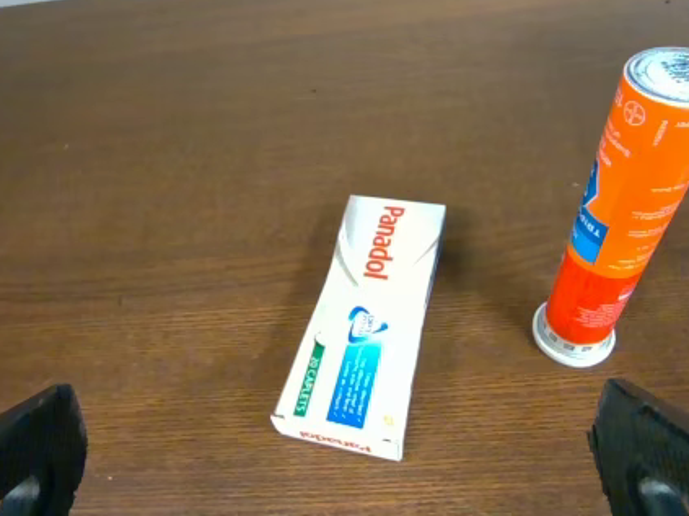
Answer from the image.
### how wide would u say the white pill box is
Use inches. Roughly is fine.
2 inches.

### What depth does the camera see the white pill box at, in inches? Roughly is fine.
8 inches.

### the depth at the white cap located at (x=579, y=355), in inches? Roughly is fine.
9 inches.

